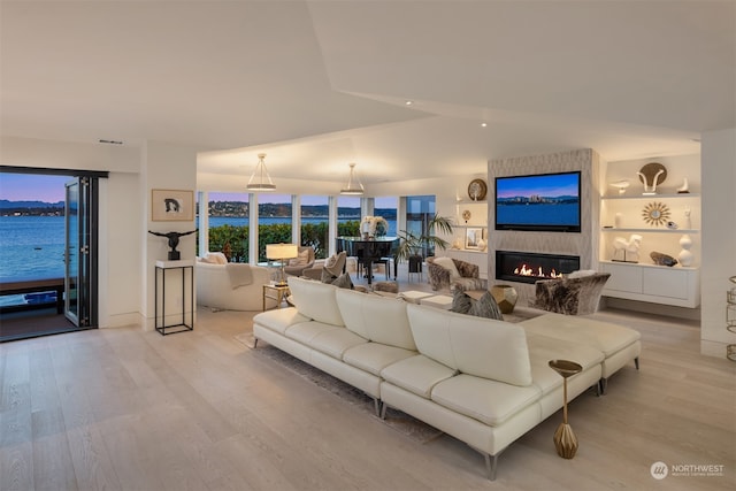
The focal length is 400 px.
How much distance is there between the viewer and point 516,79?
3.51 metres

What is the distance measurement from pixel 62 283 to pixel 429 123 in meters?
6.56

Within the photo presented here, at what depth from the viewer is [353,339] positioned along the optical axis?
3.77 meters

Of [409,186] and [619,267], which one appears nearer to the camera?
[619,267]

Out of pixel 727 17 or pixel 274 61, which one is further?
pixel 274 61

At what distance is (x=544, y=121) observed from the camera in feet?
15.7

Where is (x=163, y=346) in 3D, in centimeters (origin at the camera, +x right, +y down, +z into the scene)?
(-256, 127, 497)

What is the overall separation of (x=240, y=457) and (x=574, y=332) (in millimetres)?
3221

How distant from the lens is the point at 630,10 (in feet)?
8.08

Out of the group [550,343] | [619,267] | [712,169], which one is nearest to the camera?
[550,343]

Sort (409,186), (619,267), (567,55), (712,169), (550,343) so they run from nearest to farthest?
(567,55) → (550,343) → (712,169) → (619,267) → (409,186)

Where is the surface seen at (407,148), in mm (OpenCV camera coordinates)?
(819, -1993, 8180)

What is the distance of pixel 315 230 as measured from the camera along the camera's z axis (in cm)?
1173

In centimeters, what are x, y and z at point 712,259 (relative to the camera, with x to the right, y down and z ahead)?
(394, 16, 454)

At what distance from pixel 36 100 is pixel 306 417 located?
4158mm

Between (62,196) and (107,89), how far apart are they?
11.1 ft

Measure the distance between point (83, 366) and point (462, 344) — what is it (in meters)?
4.07

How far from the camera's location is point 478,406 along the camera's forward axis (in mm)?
2494

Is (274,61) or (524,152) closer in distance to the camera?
(274,61)

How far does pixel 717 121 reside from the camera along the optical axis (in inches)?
165

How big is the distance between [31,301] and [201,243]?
3.48 m

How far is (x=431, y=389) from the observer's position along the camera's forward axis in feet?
9.15

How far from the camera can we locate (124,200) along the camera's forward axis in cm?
588
